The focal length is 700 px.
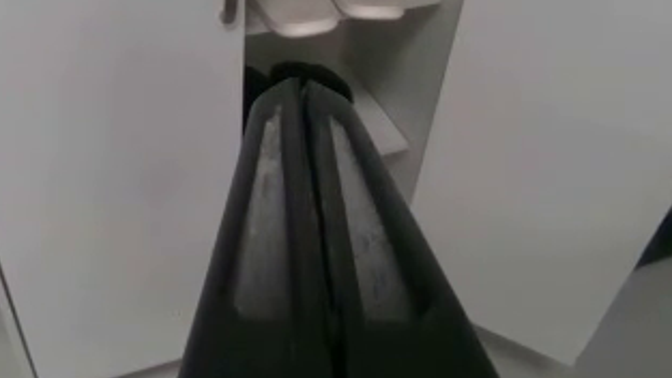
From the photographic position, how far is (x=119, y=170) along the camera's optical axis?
0.644 meters

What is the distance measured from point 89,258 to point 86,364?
7.71 inches

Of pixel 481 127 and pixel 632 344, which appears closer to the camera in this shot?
pixel 481 127

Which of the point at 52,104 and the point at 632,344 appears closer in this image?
the point at 52,104

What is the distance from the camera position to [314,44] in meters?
1.010

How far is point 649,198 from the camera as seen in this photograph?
0.791 meters

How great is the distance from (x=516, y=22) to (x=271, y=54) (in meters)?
0.376

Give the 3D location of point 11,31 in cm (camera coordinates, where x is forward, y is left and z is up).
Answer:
(49.7, 24.6, 11.9)

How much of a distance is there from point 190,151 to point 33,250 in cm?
18.3

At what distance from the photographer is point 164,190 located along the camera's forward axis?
0.690 m

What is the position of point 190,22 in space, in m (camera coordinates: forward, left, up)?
(0.569, 0.123, 0.140)

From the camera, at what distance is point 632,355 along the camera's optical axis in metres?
1.247

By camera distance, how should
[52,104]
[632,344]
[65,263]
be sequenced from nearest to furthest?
[52,104], [65,263], [632,344]

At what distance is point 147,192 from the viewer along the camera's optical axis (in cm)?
68.1

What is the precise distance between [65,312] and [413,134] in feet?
1.540

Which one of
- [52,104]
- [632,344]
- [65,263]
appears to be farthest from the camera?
[632,344]

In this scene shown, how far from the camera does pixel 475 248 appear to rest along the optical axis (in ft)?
3.057

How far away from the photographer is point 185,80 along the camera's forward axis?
0.608m

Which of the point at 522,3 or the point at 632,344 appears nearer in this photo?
the point at 522,3

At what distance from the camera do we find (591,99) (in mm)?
740

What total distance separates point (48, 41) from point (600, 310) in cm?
72.2

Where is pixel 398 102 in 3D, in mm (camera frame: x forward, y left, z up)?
(930, -78, 115)

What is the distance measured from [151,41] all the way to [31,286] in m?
0.305
